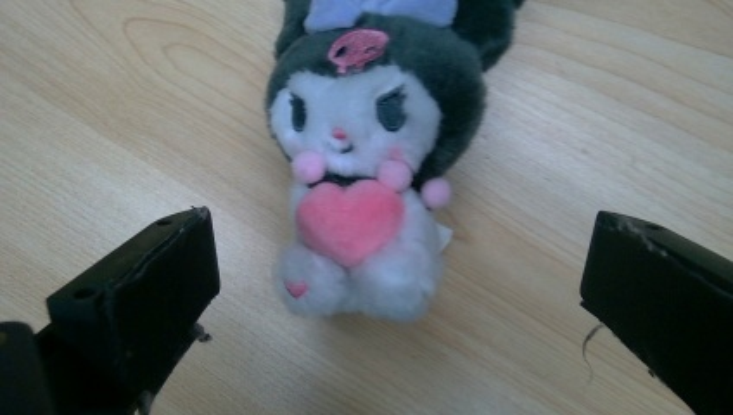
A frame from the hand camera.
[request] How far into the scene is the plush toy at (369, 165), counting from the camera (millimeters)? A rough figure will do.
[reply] 112
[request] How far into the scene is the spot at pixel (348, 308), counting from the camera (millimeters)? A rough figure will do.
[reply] 109
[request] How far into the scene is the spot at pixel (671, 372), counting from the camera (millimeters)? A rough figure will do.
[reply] 66
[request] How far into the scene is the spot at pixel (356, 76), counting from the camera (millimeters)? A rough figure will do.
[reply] 107
